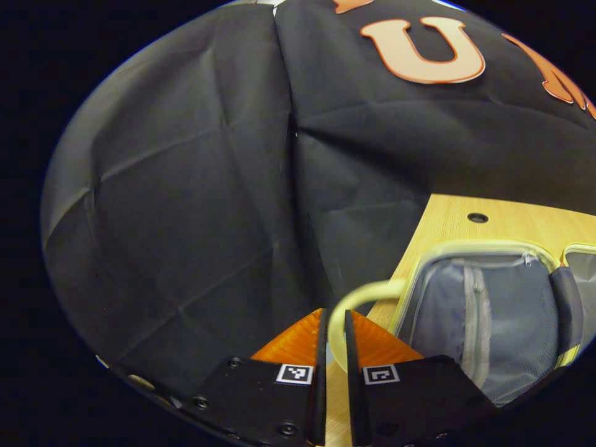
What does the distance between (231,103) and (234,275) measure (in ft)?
1.677

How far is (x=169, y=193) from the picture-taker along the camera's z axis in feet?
1.209

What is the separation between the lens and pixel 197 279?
0.437 m

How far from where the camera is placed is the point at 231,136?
1.406 feet

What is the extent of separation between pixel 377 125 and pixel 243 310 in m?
0.704

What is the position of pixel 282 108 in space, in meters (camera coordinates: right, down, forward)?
(-0.062, -0.376, 0.488)

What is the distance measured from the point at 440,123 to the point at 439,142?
58mm

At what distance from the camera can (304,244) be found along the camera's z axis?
658 mm

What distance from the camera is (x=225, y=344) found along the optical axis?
0.490 m

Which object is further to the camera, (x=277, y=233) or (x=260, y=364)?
(x=277, y=233)

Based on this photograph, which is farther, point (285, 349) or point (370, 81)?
point (370, 81)

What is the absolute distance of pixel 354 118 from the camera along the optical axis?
1.483ft

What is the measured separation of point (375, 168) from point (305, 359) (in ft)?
1.795

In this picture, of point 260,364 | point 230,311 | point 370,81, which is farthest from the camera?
point 230,311

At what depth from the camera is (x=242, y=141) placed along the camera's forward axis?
0.448 m

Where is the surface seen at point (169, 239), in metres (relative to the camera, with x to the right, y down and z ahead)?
(-0.293, 0.037, 0.380)

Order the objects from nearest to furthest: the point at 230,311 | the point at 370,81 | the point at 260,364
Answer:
the point at 260,364 → the point at 370,81 → the point at 230,311

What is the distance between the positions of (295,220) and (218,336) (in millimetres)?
482

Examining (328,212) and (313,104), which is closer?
(313,104)

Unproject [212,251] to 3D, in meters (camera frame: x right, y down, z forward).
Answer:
(-0.216, 0.075, 0.462)

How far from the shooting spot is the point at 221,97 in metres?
0.378

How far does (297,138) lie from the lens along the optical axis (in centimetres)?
55.8

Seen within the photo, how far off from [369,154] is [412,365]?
548mm
